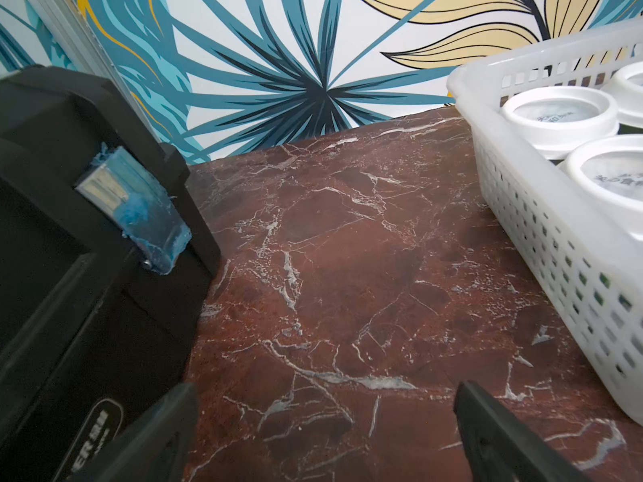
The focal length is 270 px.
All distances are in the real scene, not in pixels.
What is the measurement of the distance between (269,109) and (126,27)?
21.1cm

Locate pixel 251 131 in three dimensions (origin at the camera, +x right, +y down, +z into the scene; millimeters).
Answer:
(-121, -178, 472)

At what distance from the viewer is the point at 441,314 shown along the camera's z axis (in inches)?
7.75

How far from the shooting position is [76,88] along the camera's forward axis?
161 mm

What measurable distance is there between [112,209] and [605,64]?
1.217 ft

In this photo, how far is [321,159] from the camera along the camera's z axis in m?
0.389

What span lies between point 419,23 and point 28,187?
452mm

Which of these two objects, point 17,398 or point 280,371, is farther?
point 280,371

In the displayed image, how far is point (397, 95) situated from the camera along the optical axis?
0.433 meters

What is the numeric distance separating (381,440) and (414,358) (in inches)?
1.99

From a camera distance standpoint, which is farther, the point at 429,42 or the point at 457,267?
the point at 429,42

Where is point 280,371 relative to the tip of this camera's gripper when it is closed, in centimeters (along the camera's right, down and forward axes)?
(-3.1, 3.8, 10.0)

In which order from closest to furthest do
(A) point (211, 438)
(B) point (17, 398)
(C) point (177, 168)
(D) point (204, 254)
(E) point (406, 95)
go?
1. (B) point (17, 398)
2. (A) point (211, 438)
3. (C) point (177, 168)
4. (D) point (204, 254)
5. (E) point (406, 95)

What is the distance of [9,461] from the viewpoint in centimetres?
10.3

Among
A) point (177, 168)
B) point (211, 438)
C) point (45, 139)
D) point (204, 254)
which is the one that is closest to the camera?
point (45, 139)

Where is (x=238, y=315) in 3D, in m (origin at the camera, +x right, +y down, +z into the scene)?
(-0.072, 0.061, 0.238)

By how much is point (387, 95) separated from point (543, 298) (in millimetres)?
358

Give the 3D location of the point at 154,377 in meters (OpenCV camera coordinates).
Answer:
(-0.110, 0.084, 0.180)

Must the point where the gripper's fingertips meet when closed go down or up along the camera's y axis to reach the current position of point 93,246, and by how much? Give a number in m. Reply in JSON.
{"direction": "up", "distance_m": 0.047}

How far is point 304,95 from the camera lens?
0.433 m

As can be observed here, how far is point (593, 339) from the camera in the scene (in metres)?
0.137

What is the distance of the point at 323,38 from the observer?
38.6 cm

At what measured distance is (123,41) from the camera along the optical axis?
389 millimetres

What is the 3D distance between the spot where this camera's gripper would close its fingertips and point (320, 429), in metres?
0.092

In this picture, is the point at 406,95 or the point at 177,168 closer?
the point at 177,168

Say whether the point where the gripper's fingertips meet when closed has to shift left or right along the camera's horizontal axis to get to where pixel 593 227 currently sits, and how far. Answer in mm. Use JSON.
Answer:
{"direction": "right", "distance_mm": 97}

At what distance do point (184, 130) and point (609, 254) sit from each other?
54.0 cm
